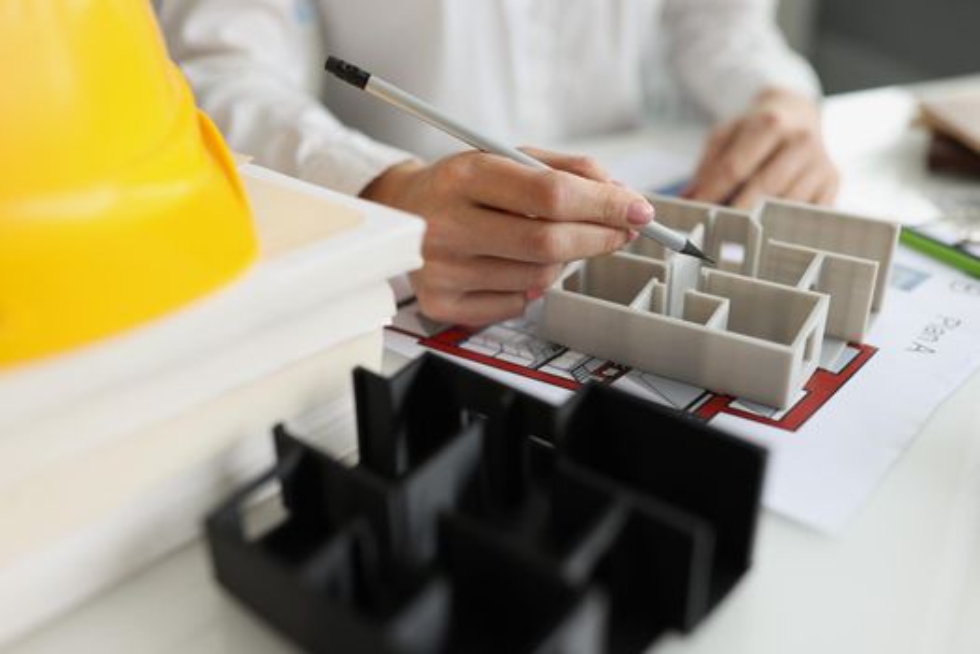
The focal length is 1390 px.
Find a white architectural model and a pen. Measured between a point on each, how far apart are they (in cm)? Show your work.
White architectural model: pixel (732, 301), depth ≈ 52.0 cm
Pen: pixel (476, 139), depth ≈ 53.7 cm
Gap across the image ≈ 11.5 cm
Depth gap = 53.7 − 52.0 = 1.7 cm
Distance = √(gap across the image² + depth gap²) = √(11.5² + 1.7²) = 11.6 cm
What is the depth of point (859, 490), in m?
0.457
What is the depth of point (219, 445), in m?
0.426
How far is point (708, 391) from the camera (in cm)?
50.2
